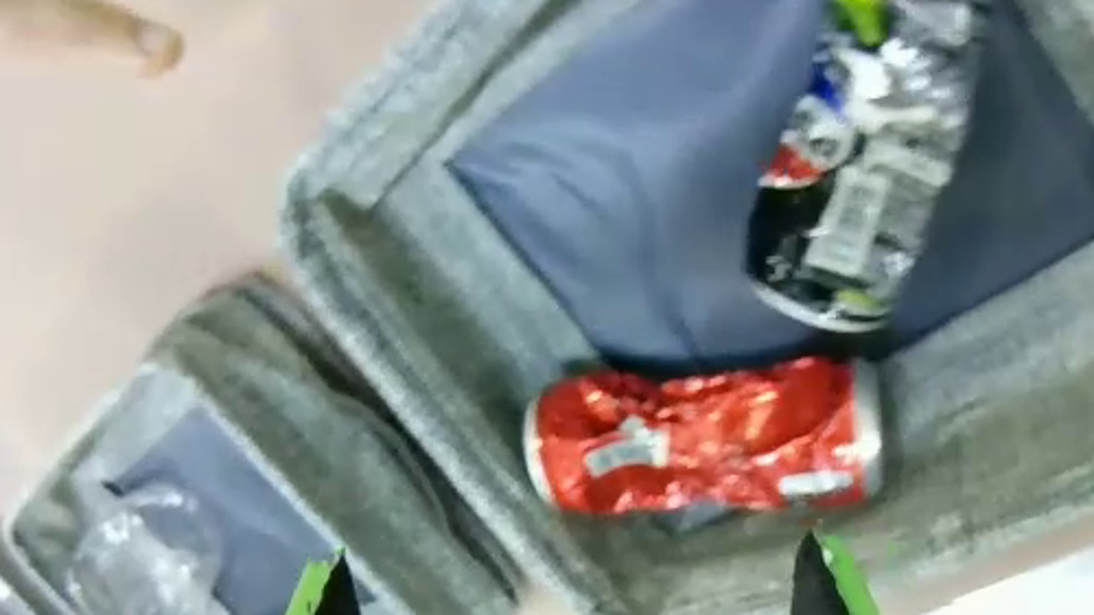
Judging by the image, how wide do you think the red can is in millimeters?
47
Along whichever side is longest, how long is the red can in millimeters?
127
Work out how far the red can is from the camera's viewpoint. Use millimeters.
274
